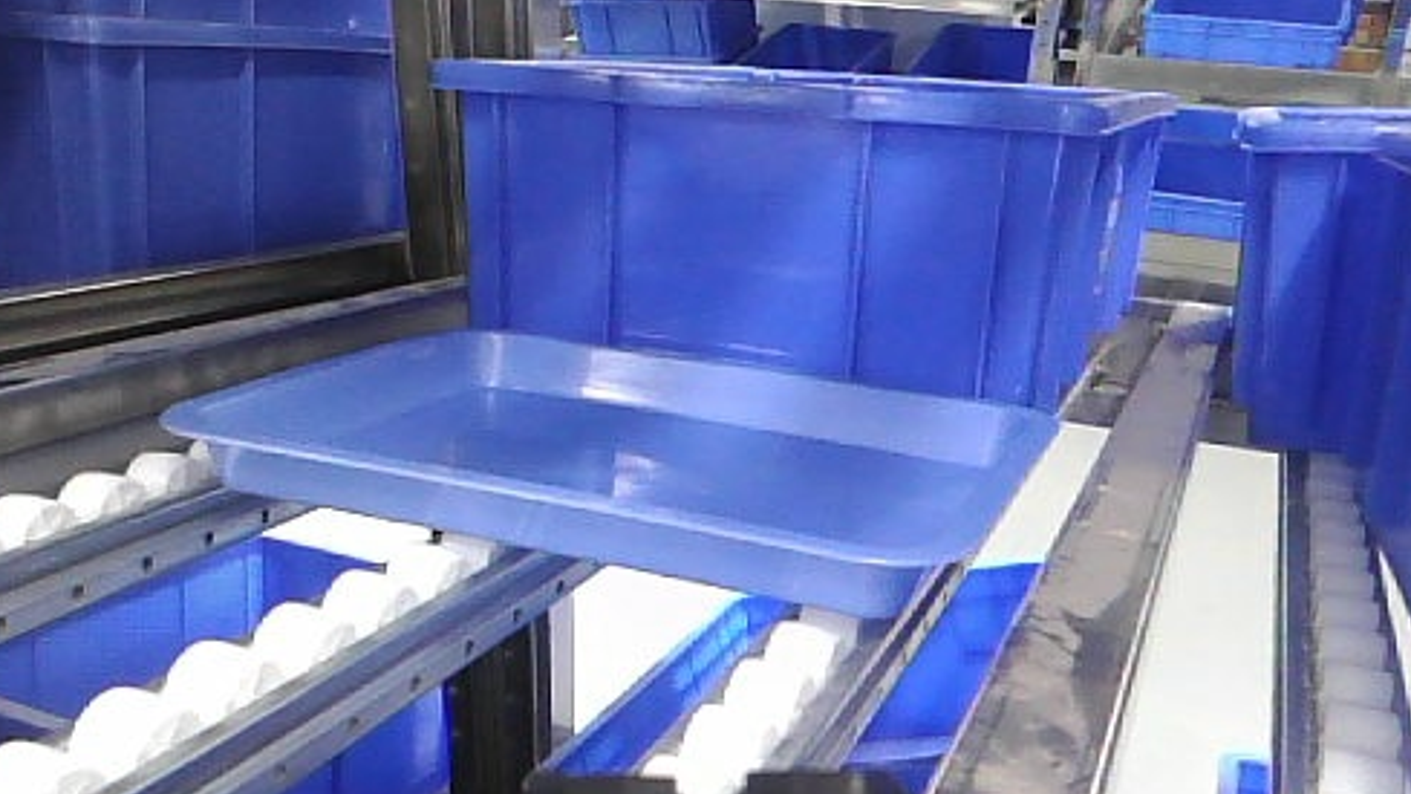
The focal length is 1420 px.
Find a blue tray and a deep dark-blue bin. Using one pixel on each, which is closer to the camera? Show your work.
Blue tray: at (794, 486), depth ≈ 64.0 cm
Deep dark-blue bin: at (134, 145), depth ≈ 85.8 cm
Comparison: 64.0 < 85.8
Closer to the camera: blue tray
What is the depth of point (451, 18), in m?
0.931
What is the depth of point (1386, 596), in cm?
60.2
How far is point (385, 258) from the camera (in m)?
1.002
